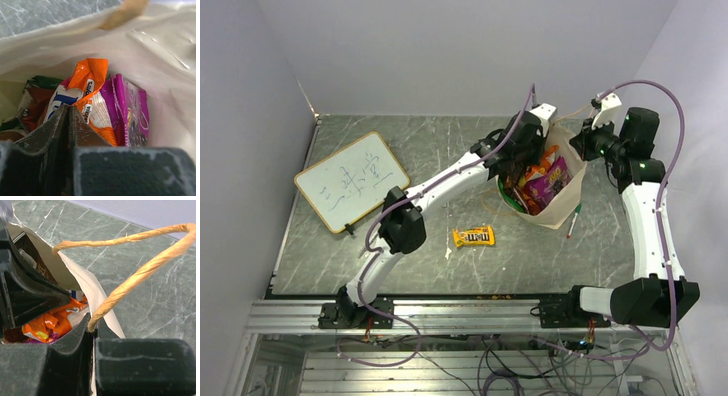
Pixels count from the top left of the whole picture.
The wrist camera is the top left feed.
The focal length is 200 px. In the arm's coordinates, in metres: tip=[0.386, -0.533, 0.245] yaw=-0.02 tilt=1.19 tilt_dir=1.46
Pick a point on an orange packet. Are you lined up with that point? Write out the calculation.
Orange packet: pixel (90, 80)
Going straight down, the gripper lands at: (50, 133)
Error right in the image: about 0.011 m
Error up in the image: about 0.026 m
Image right, in the arm's axes = (cos(yaw), sin(yaw)) = (cos(-0.02), sin(-0.02)) = (1.000, -0.020)
Image up, in the arm's axes = (-sin(yaw), cos(yaw)) = (0.020, 1.000)
Move = error right * image right + error up * image up = 0.011 * (1.000, -0.020) + 0.026 * (0.020, 1.000) = (0.012, 0.026) m
New position = tip + move = (0.386, -0.533) + (0.012, 0.026) = (0.398, -0.507) m
Length of the move = sqrt(0.012^2 + 0.026^2) = 0.029 m
Lined up (within 0.02 m)? 0.029 >= 0.02, so no
